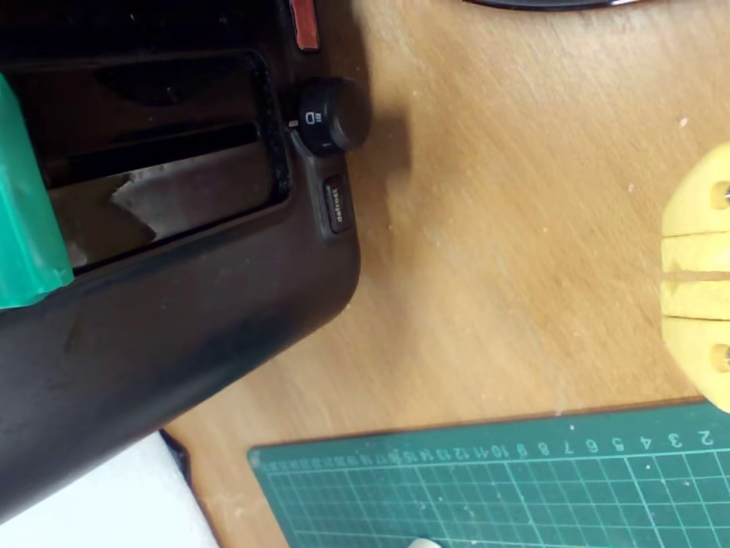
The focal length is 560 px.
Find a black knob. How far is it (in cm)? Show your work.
Pixel: (333, 116)
Opposite edges: (333, 78), (333, 154)
Size in the image = 154 − 78 = 76 px
True size ≈ 3.5 cm
Distance from the camera = focal length × true size / size in the image = 560 × 3.5 / 76 = 25.8 cm
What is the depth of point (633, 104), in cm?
25.1
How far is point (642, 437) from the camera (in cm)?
29.5
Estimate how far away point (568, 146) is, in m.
0.27
